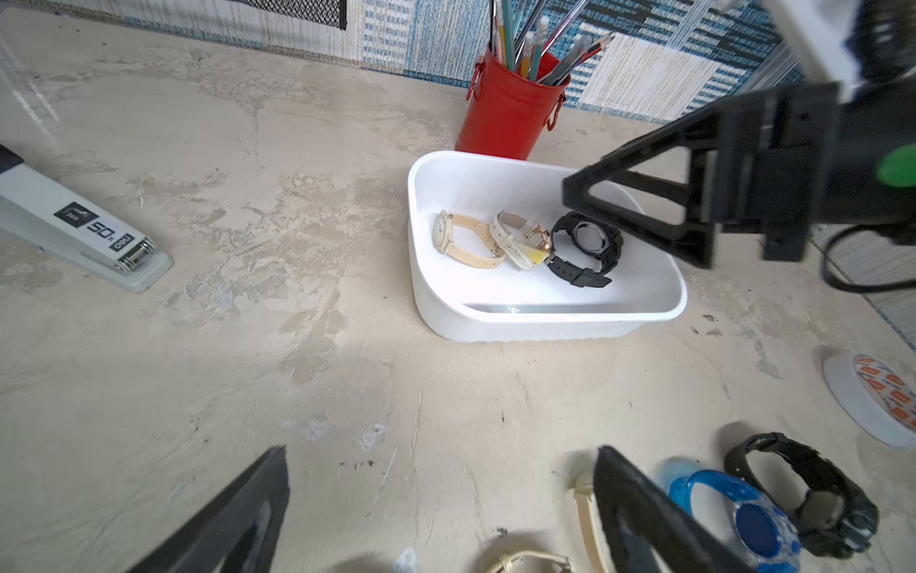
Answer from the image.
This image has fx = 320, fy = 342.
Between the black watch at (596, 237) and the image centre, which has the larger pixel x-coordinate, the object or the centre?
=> The object
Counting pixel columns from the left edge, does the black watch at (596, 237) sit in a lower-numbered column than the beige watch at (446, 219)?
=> No
